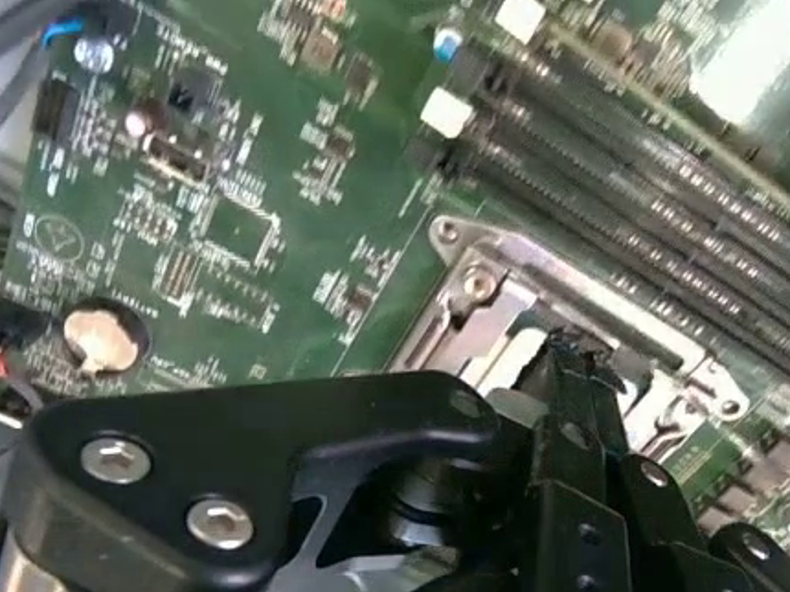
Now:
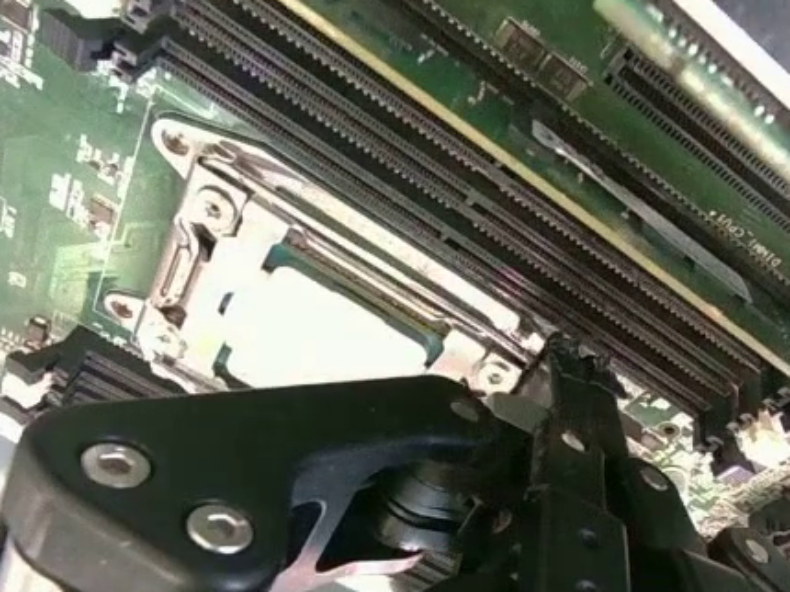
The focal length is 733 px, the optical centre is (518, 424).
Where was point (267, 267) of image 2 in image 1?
[511, 331]
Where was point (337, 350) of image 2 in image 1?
hidden
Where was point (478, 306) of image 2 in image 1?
[676, 348]
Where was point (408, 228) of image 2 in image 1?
[632, 289]
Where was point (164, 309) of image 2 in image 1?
hidden
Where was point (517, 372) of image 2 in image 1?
[706, 402]
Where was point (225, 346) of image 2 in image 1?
hidden
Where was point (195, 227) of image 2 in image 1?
[450, 303]
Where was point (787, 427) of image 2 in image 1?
out of view
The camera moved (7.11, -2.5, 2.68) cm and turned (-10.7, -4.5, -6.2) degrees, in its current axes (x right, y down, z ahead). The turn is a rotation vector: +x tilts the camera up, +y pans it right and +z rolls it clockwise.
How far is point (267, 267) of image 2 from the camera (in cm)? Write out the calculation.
Same point in image 1: (511, 331)
Lens distortion: small
Without the rotation = (511, 331) rotated by (10.7, 4.5, 6.2) degrees = (588, 189)
Disparity in x = 588 - 267 = 321 px
Pixels from centre = 588 - 518 = 70 px
Depth = (focal length × move right - pixels from centre × move ahead) / disparity = (733 × 7.11 - 70 × 2.68) / 321 = (5211.63 - 187.6) / 321 = 5024.03 / 321 = 15.7 cm
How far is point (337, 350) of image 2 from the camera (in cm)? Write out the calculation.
Same point in image 1: hidden, so can't triangulate
Estimated depth ≈ 16.9 cm
